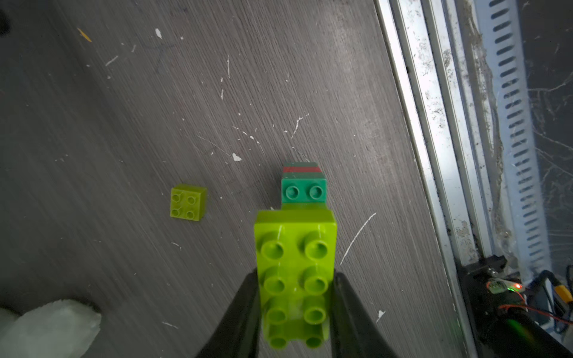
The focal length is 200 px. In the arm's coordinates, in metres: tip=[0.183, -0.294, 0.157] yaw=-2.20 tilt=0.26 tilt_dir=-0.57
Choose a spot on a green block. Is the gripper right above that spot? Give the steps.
Green block: pixel (188, 195)
Going straight down, the gripper lands at: (292, 285)
Error right in the image ≈ -0.116 m
Error up in the image ≈ 0.000 m
Image right, in the arm's axes = (cos(yaw), sin(yaw)) = (cos(-2.20), sin(-2.20)) = (-0.589, -0.808)
Image up, in the arm's axes = (-sin(yaw), cos(yaw)) = (0.808, -0.589)
Move = error right × image right + error up × image up = -0.116 × (-0.589, -0.808) + 0.000 × (0.808, -0.589) = (0.068, 0.094) m
New position = tip + move = (0.183, -0.294) + (0.068, 0.094) = (0.251, -0.200) m
Length of the move = √(0.068² + 0.094²) = 0.116 m
Lined up (within 0.02 m)? 0.116 ≥ 0.02, so no
